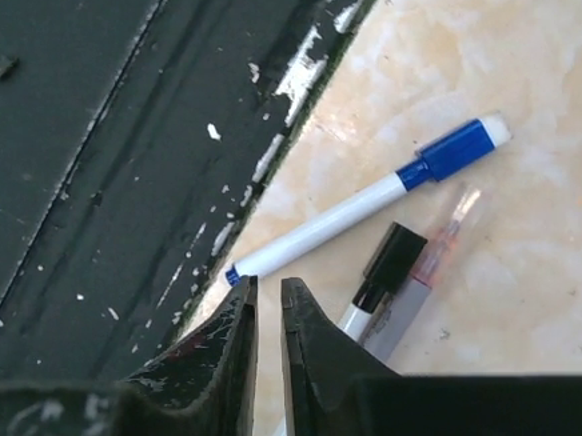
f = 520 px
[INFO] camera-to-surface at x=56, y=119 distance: 185 millimetres.
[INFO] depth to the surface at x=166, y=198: 192 millimetres.
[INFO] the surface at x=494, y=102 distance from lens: 189 millimetres.
